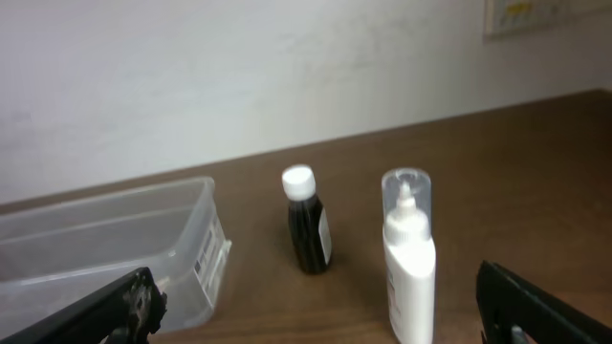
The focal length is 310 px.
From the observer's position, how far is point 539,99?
599 millimetres

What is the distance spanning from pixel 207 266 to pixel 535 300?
28.8 cm

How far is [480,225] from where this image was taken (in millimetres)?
340

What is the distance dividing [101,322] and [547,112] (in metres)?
0.691

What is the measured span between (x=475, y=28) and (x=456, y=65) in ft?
0.217

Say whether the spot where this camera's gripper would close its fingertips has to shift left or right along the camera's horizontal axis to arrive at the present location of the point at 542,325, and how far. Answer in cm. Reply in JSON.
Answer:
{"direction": "right", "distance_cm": 5.0}

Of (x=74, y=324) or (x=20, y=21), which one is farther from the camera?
(x=20, y=21)

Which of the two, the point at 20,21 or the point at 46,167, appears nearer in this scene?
the point at 20,21

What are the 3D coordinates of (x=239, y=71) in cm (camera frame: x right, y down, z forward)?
(-11.9, -18.6, 57.8)

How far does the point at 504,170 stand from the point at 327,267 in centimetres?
28.3

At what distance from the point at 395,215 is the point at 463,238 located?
0.591 ft

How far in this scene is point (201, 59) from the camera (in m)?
0.567

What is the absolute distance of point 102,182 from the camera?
679mm

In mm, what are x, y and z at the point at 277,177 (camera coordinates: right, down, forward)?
(-43, 11, 532)

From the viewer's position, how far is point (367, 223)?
0.379 meters

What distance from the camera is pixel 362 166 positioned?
50.5cm

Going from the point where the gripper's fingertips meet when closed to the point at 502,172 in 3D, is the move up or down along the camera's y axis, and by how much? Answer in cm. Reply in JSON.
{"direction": "up", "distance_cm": 3.3}

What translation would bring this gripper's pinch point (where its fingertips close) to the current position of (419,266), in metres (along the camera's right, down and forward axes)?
(0.071, 0.024, 0.095)

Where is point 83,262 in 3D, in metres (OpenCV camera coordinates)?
(-0.294, 0.123, 0.411)

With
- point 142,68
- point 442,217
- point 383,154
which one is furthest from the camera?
point 142,68

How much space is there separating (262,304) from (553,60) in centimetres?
65.7

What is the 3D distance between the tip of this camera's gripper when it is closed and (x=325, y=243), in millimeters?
230

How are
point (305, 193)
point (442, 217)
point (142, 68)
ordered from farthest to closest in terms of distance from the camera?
point (142, 68) > point (442, 217) > point (305, 193)

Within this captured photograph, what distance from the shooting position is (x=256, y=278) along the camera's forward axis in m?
0.337

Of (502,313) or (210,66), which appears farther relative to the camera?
(210,66)

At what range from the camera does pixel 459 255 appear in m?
0.310

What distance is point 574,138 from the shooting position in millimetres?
455
